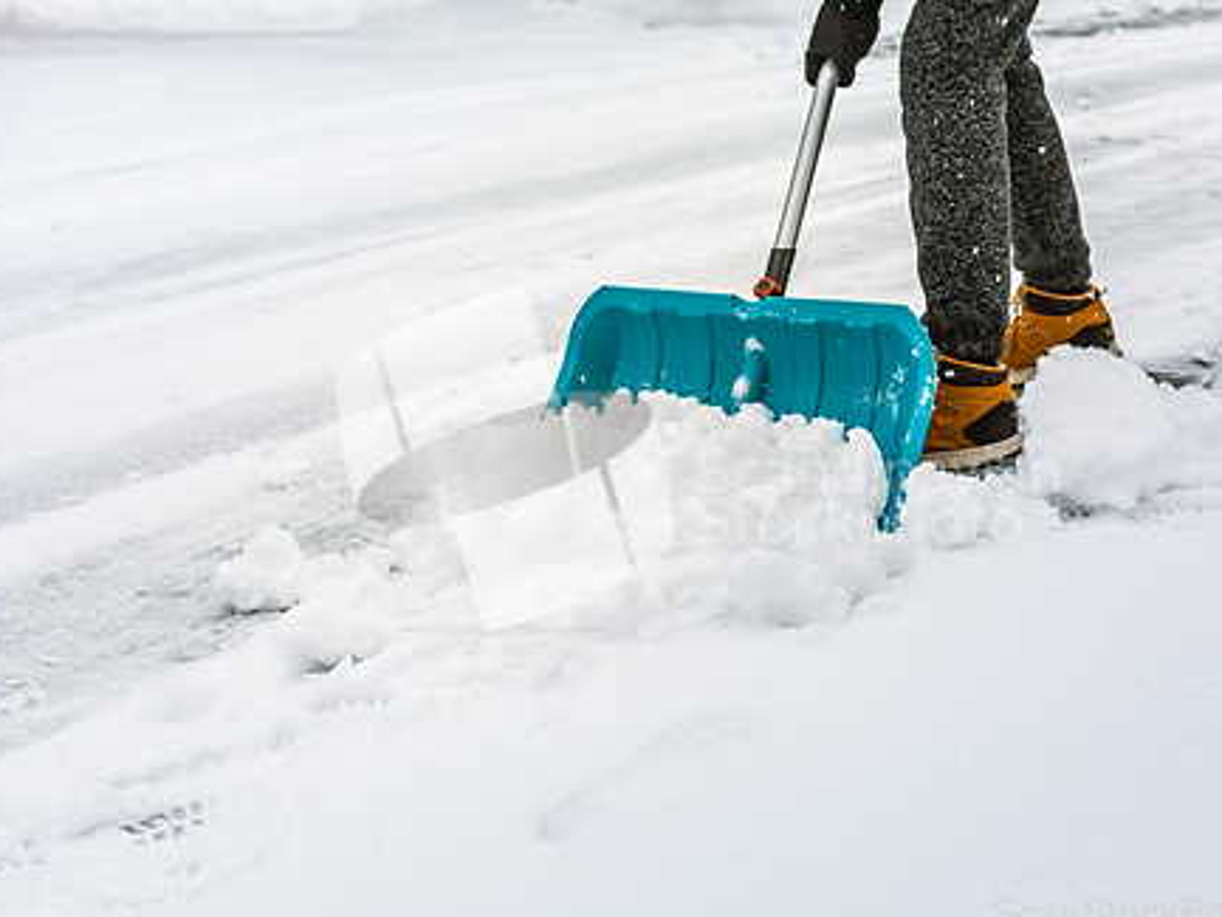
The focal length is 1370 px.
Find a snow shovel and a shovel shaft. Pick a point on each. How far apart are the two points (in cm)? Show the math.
Snow shovel: pixel (766, 345), depth ≈ 177.6 cm
Shovel shaft: pixel (800, 184), depth ≈ 185.9 cm
Offset across the image ≈ 23.2 cm
Depth offset = 185.9 − 177.6 = 8.3 cm
Total distance = √(offset across the image² + depth offset²) = √(23.2² + 8.3²) = 24.6 cm
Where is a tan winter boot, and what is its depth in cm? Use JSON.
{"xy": [1054, 328], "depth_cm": 208.4}
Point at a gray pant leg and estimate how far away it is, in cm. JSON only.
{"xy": [1042, 187], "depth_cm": 203.2}
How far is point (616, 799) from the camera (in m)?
1.19
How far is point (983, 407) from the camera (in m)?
1.69
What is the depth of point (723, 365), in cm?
181.7
